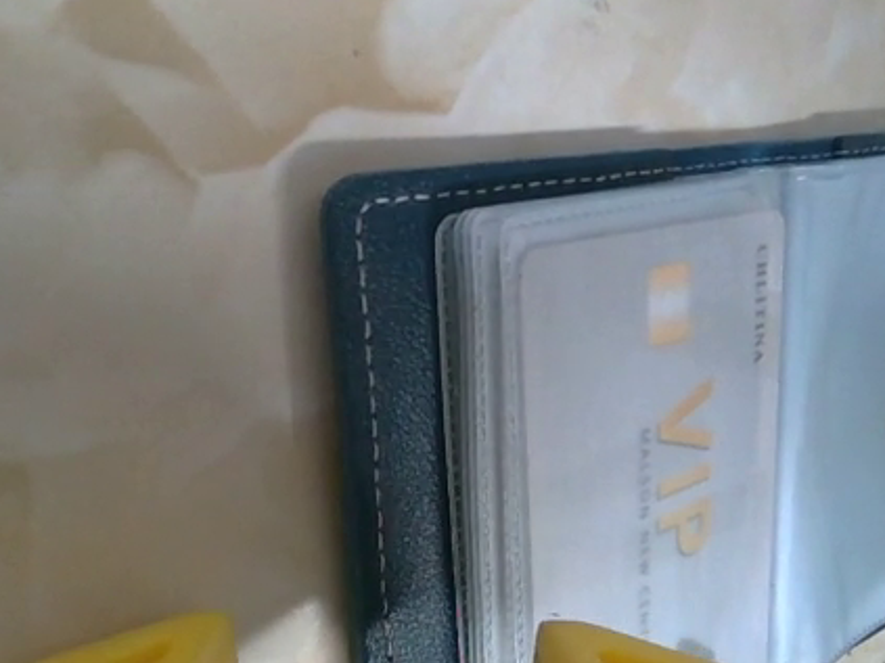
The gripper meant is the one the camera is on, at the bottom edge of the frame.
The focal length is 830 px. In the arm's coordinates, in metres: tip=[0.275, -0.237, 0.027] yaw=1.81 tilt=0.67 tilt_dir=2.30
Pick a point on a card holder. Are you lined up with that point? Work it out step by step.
Card holder: pixel (390, 475)
Where the gripper would land if lowered vertically: (339, 621)
Offset right in the picture: about 0.005 m
Offset up in the picture: about 0.019 m
Picture right, in the arm's axes = (cos(yaw), sin(yaw)) = (cos(1.81), sin(1.81)) = (-0.237, 0.972)
Picture up, in the arm's axes = (-sin(yaw), cos(yaw)) = (-0.972, -0.237)
Move = offset right * picture right + offset up * picture up = 0.005 * (-0.237, 0.972) + 0.019 * (-0.972, -0.237) = (-0.020, 0.000) m
New position = tip + move = (0.275, -0.237) + (-0.020, 0.000) = (0.255, -0.237) m
Distance to move = sqrt((-0.020)^2 + 0.000^2) = 0.02000 m
Lined up (within 0.02 m)? 0.02000 >= 0.02, so no
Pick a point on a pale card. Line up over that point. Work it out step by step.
Pale card: pixel (645, 454)
Where the gripper would land if lowered vertically: (339, 621)
Offset right in the picture: about 0.044 m
Offset up in the picture: about 0.017 m
Picture right, in the arm's axes = (cos(yaw), sin(yaw)) = (cos(1.81), sin(1.81)) = (-0.237, 0.972)
Picture up, in the arm's axes = (-sin(yaw), cos(yaw)) = (-0.972, -0.237)
Move = offset right * picture right + offset up * picture up = 0.044 * (-0.237, 0.972) + 0.017 * (-0.972, -0.237) = (-0.027, 0.039) m
New position = tip + move = (0.275, -0.237) + (-0.027, 0.039) = (0.248, -0.198) m
Distance to move = sqrt((-0.027)^2 + 0.039^2) = 0.047 m
Lined up before moving (within 0.02 m)? 0.047 >= 0.02, so no
